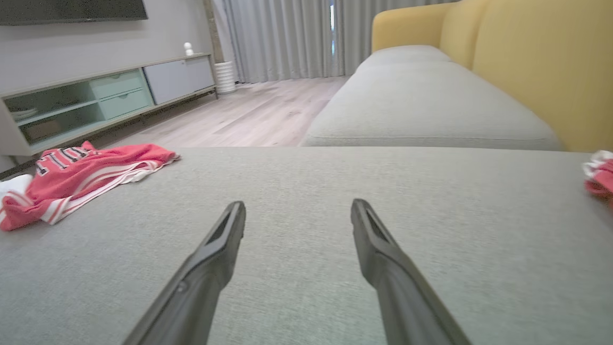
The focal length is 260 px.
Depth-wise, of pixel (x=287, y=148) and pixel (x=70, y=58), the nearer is pixel (x=287, y=148).
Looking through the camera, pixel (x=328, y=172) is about 13.9 inches away.
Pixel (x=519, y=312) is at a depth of 6.6 inches.
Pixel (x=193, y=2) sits 123.2 inches from the camera.
